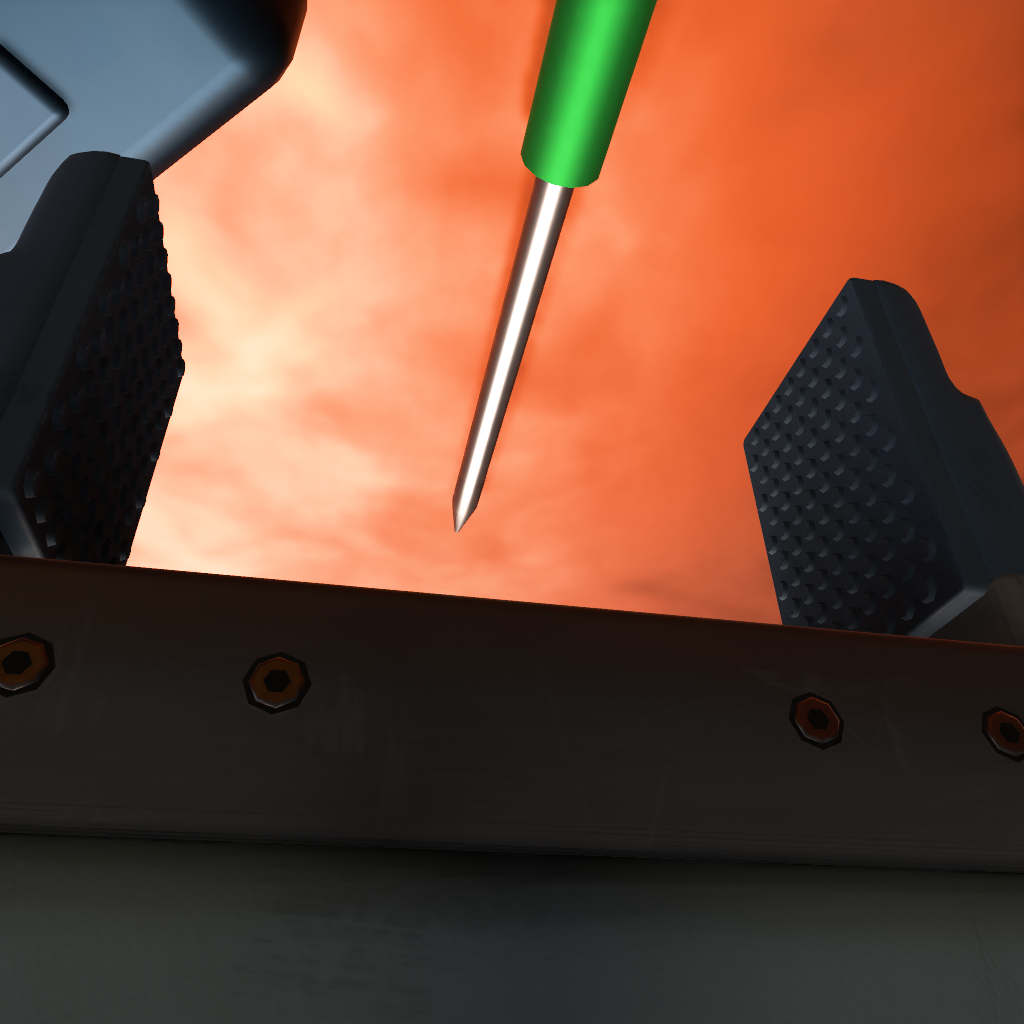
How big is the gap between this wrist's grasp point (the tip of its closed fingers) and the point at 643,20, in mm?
86

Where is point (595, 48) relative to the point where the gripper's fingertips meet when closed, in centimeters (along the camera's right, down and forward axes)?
(1.9, -6.6, 4.3)

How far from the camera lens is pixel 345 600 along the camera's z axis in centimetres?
6.7

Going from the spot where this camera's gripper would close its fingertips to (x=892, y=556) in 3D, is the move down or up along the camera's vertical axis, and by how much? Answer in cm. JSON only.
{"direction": "down", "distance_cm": 3.4}

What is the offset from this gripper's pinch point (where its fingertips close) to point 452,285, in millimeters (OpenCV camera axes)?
(-15, -38, 118)

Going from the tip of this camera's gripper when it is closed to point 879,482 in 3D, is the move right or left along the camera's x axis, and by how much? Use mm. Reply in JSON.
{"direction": "right", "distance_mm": 49}

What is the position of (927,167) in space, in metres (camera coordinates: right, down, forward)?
(0.106, -0.088, 0.216)

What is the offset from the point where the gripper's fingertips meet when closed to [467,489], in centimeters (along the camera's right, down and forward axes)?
(-1.4, 2.0, 18.1)

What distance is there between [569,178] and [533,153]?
0.01 meters

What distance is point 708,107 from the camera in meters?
0.20

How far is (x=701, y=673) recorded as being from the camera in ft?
0.23

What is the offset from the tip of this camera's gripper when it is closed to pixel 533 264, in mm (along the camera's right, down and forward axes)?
(8, -37, 95)

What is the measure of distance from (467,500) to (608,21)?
7.03 inches

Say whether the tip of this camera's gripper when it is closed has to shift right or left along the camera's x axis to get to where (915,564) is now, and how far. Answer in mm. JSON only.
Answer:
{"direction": "right", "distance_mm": 50}

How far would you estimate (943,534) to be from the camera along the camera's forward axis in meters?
0.10

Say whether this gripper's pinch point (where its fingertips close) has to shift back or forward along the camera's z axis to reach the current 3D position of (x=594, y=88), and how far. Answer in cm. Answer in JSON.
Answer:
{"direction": "forward", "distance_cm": 5.0}

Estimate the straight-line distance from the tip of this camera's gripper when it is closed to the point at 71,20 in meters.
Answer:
0.09

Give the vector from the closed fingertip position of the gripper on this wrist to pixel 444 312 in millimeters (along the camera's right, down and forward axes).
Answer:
(-18, -32, 126)

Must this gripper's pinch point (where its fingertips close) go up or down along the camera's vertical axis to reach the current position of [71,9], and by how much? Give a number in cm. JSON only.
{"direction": "up", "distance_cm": 5.6}
